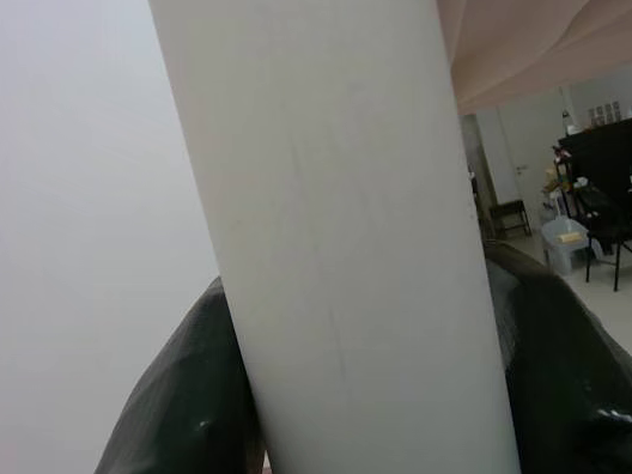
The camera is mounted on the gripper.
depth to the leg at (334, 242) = 5.6 centimetres
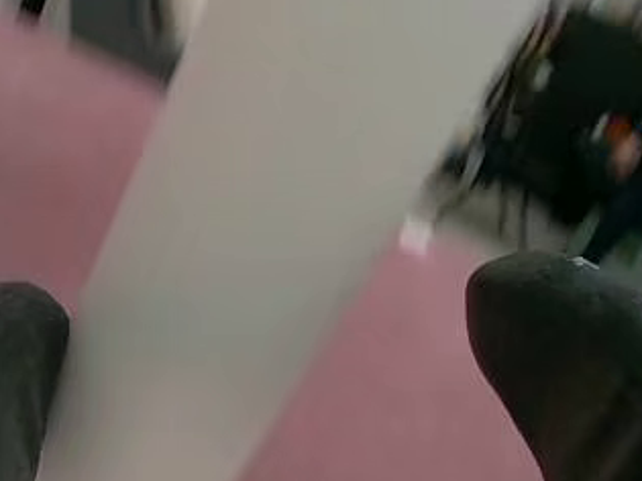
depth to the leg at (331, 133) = 8.4 centimetres
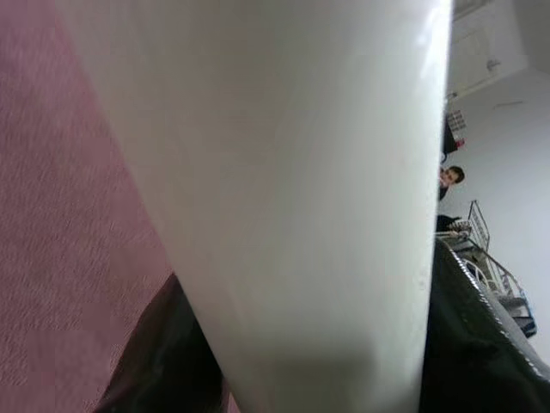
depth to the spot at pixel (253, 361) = 5.9 centimetres
